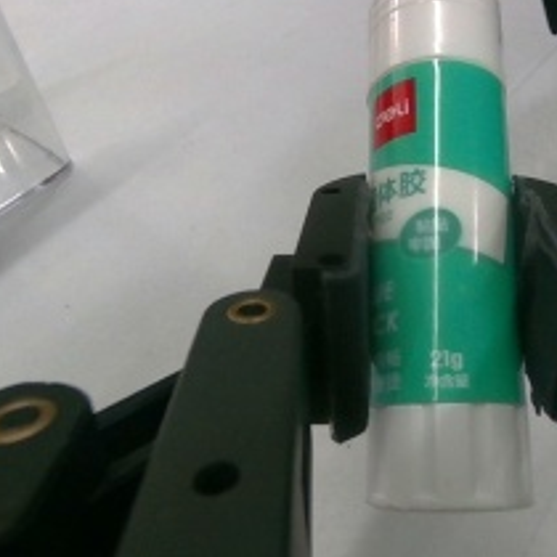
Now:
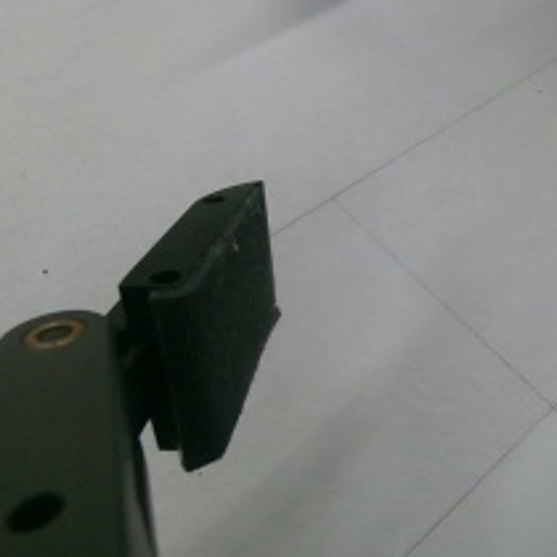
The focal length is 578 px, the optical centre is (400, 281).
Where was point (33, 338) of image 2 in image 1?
on the gripper
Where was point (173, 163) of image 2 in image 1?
out of view
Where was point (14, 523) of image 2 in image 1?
on the gripper
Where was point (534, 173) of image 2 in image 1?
out of view
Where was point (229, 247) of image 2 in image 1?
on the gripper
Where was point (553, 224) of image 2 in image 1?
out of view
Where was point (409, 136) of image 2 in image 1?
out of view
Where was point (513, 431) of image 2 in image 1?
out of view
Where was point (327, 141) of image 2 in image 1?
out of view
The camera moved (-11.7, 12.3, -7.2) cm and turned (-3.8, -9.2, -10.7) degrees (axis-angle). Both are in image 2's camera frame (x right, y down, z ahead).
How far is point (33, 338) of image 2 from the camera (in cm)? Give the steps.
Match in image 1: it moves with the camera, so can't triangulate
Estimated depth: about 7.5 cm
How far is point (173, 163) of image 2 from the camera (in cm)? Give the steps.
Match in image 1: out of view, so can't triangulate
Estimated depth: about 19.0 cm
